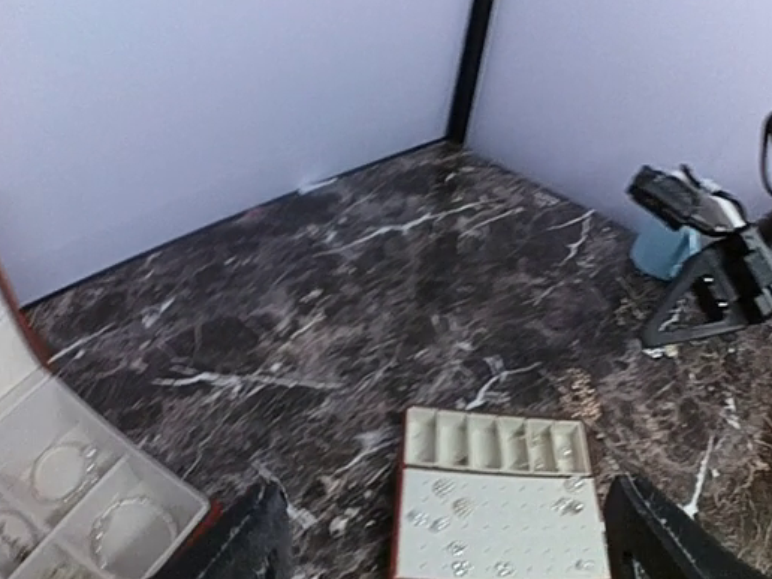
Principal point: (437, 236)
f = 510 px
[request] Determine the vector, in centimetres, from the camera's origin to the marble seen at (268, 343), with components along x right, y up, z backward.
[reply] (-15.9, -9.9, -45.8)
